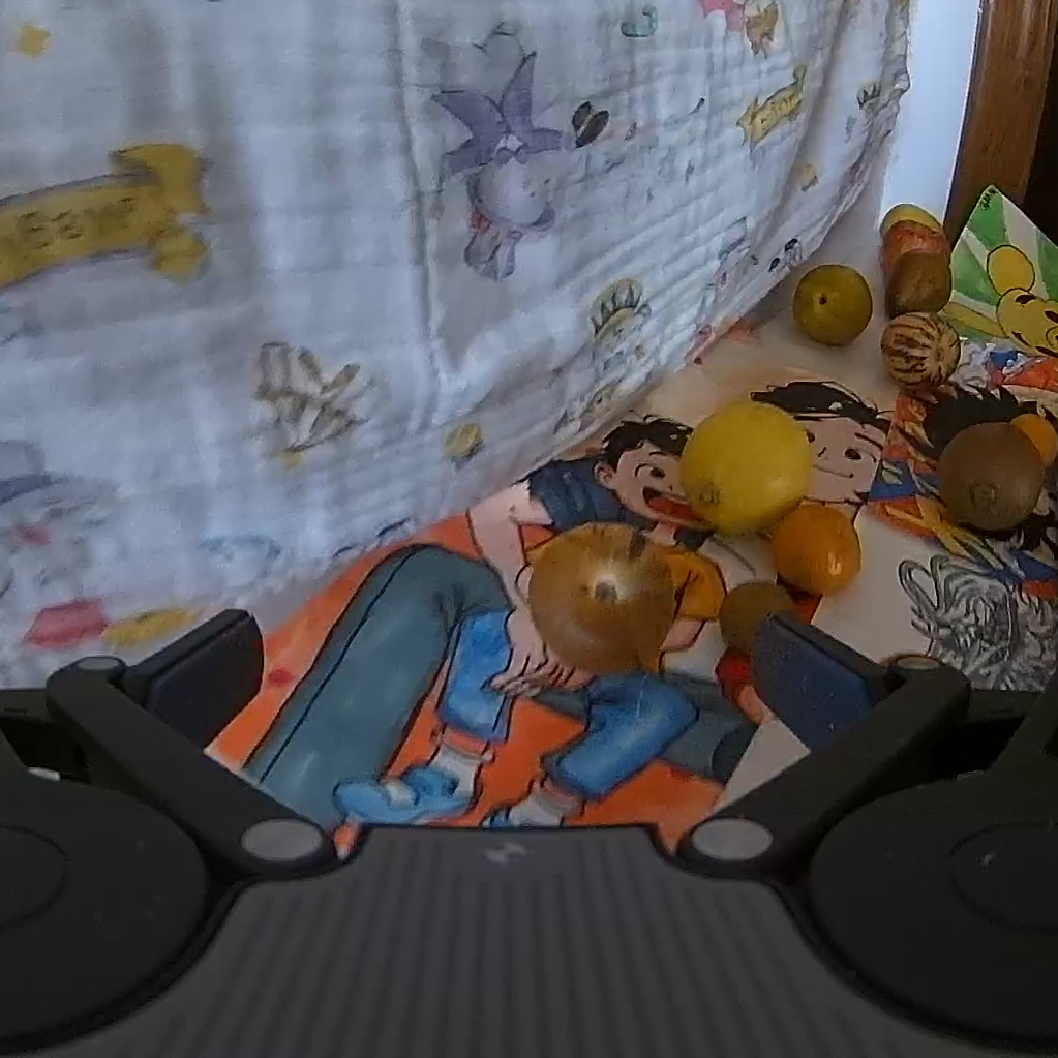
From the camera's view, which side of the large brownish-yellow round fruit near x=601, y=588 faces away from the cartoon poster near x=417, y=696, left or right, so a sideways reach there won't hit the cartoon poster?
right

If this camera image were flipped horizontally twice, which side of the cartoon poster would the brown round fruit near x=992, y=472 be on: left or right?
right

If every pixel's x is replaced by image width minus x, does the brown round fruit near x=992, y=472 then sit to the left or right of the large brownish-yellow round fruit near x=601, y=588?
left

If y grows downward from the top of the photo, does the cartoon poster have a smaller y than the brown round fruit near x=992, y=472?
no

